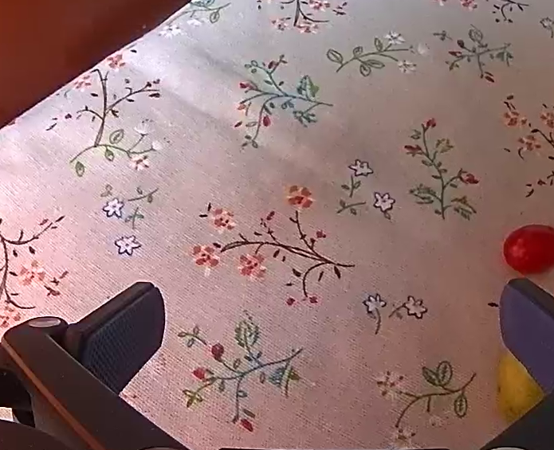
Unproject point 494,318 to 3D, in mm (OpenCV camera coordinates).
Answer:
(82, 37, 214)

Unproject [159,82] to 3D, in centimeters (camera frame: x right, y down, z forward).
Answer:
(-5.6, -6.6, 27.3)

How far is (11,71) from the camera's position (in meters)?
0.251

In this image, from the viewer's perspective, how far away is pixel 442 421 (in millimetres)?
194

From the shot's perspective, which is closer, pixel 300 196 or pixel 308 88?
pixel 300 196

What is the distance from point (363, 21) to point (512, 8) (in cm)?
9.3

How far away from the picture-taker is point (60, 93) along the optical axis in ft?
0.889

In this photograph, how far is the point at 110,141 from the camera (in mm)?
254

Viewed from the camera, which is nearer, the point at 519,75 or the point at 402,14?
the point at 519,75

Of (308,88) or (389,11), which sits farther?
(389,11)

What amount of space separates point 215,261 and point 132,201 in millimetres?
44

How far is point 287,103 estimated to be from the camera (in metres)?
0.268

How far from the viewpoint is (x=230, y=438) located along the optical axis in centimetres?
19.1

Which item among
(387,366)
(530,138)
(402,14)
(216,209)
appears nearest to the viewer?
(387,366)

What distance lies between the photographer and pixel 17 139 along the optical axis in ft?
0.834

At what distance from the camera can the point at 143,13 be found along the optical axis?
29.4 centimetres

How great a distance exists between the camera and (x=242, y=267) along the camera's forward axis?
226mm

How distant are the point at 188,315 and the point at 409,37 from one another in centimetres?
18.4

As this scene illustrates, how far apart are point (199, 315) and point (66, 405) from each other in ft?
0.441

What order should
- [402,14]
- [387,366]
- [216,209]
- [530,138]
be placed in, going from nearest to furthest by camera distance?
[387,366], [216,209], [530,138], [402,14]

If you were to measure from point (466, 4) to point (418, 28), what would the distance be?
3.9 cm

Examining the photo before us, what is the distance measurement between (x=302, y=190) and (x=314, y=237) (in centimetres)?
2.3

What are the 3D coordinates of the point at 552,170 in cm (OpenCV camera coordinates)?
(12.5, -2.3, 25.1)
